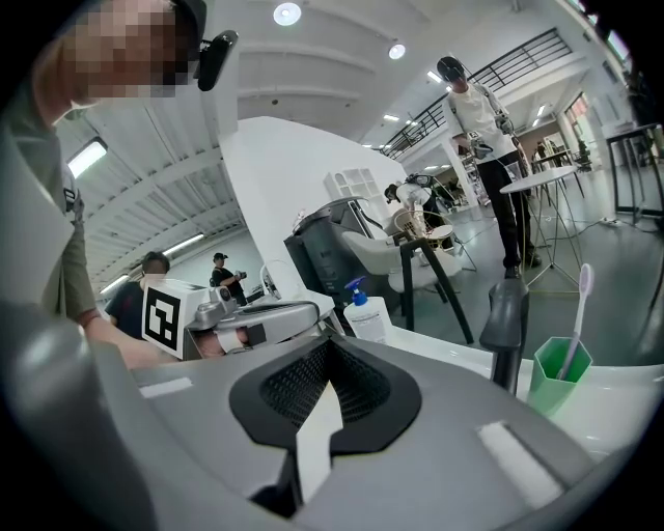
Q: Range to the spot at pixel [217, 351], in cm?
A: 12.6 cm
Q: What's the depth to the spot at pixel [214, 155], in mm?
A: 1528 mm
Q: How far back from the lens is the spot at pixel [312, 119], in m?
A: 4.517 m
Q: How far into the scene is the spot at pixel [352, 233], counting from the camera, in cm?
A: 92.0 cm
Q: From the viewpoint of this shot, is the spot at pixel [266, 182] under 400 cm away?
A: Yes
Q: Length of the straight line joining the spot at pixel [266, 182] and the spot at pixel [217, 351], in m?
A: 2.492 m
